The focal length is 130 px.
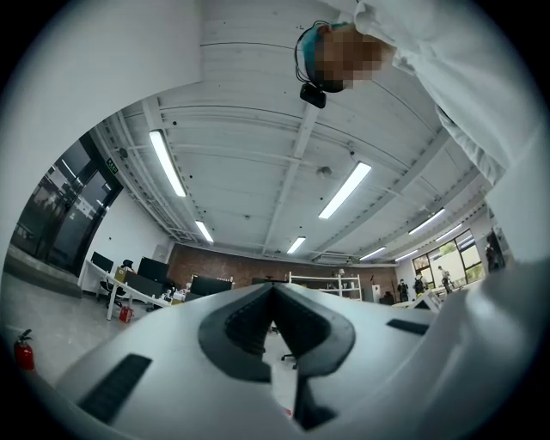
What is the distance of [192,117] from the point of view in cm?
123.1

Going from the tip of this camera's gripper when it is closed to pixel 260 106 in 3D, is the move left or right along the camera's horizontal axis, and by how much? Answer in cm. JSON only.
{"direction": "left", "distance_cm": 15.2}

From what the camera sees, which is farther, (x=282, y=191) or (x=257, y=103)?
(x=282, y=191)

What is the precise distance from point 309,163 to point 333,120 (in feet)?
1.97

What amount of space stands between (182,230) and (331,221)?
14.030ft

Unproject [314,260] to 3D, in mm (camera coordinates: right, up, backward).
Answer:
(1594, -1565, -4779)

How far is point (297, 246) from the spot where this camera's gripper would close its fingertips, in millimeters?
3577

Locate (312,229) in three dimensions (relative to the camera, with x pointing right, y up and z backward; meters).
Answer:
(1.038, -0.231, -3.402)

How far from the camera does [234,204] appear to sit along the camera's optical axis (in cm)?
276.5

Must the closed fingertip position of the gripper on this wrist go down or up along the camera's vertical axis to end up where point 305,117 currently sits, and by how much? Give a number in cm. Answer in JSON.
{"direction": "up", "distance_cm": 115.6}

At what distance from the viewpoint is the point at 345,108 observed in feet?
3.50

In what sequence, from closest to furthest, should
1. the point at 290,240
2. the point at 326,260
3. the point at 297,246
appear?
1. the point at 297,246
2. the point at 290,240
3. the point at 326,260

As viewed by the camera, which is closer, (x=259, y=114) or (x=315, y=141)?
(x=259, y=114)

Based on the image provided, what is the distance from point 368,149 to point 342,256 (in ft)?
14.12

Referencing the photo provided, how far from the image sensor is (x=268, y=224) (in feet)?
11.00

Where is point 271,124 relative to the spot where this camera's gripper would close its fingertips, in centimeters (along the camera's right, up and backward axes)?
(-2.8, 120.6, -123.5)

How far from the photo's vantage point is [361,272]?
4.89m

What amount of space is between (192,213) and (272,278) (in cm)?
331.9

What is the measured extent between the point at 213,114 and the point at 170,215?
281.8 centimetres

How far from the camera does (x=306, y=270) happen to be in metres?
4.72

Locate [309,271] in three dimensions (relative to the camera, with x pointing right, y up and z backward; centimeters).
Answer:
(138.9, -198.9, -471.4)

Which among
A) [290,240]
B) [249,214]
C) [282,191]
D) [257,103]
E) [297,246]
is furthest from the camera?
[290,240]

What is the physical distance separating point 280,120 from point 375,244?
4.90 m

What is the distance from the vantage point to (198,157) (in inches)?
69.30

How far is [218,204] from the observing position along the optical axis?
2765 mm

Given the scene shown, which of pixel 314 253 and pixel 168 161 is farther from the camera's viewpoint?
pixel 314 253

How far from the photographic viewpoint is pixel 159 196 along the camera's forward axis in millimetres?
2346
